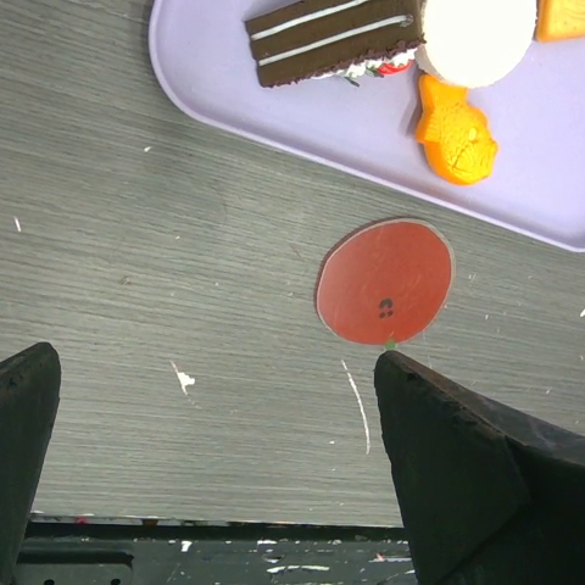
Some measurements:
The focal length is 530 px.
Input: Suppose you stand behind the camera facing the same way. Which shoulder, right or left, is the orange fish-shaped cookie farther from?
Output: left
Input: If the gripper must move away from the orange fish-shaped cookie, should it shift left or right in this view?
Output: left
